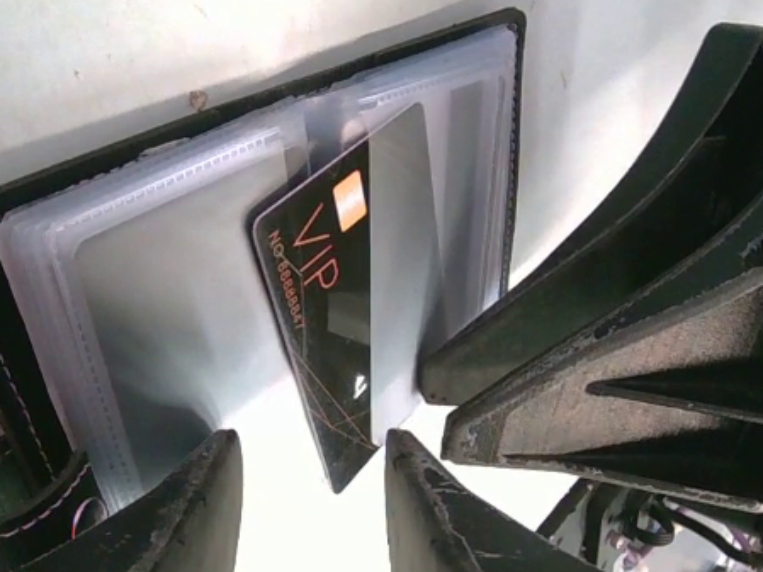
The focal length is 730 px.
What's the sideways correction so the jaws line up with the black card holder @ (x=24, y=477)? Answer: Roughly 0.051m left.
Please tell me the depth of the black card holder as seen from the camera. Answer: About 0.131m from the camera.
